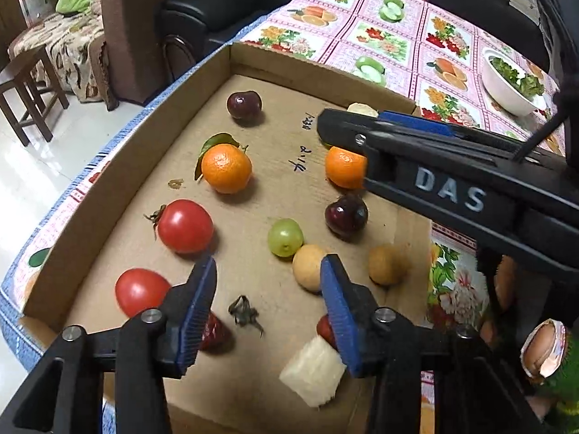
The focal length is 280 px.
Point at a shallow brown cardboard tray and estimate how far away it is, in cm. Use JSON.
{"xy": [232, 407], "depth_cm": 12.0}
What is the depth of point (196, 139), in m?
0.227
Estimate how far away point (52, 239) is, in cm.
16.6
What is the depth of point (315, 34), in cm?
36.3
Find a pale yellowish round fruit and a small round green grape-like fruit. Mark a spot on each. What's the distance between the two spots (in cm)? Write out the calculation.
Pale yellowish round fruit: at (308, 259), depth ≈ 15.3 cm
Small round green grape-like fruit: at (285, 238), depth ≈ 16.2 cm
Offset across the image ≈ 1.6 cm
Depth offset = 16.2 − 15.3 = 0.9 cm
Distance = √(offset across the image² + depth offset²) = √(1.6² + 0.9²) = 1.8 cm
